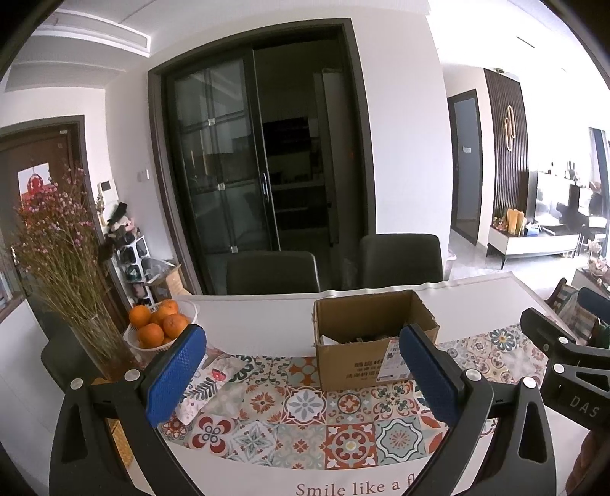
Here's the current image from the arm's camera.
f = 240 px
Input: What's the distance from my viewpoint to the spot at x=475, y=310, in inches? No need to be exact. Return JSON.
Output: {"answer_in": 23}
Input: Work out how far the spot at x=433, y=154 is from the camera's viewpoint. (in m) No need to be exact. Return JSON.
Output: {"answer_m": 1.30}
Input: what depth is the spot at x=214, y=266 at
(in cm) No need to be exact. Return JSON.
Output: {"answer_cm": 195}
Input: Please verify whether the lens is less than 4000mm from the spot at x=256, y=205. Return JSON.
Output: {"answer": true}
